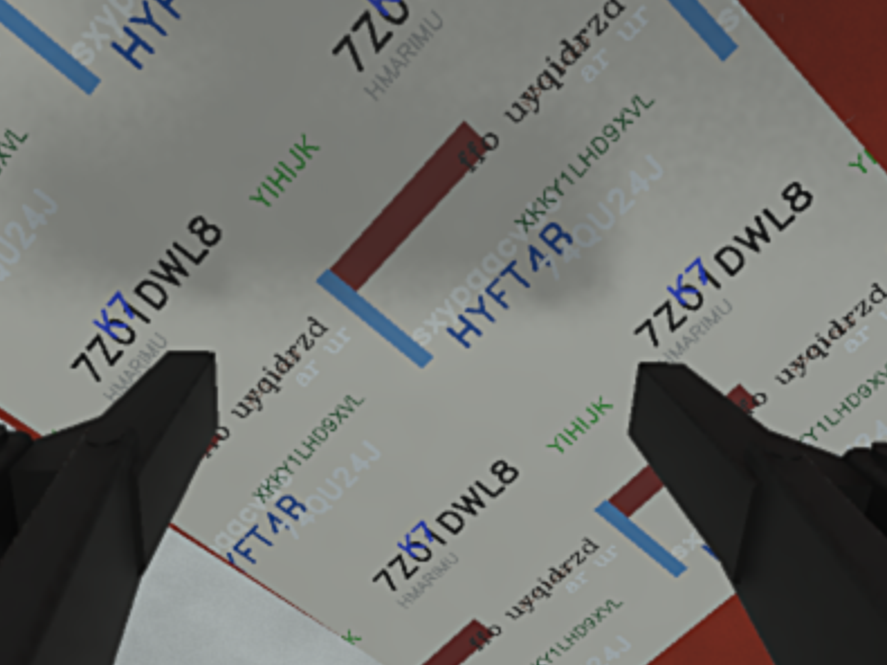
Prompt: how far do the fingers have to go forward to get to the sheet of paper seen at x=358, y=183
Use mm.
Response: 54 millimeters

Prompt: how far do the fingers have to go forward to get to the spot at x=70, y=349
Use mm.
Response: 53 millimeters

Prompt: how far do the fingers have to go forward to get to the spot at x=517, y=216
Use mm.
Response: 54 millimeters

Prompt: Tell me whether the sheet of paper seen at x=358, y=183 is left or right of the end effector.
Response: left

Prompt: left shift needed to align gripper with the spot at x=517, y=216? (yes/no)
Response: no

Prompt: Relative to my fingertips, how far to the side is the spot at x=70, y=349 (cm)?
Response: left 9.4 centimeters

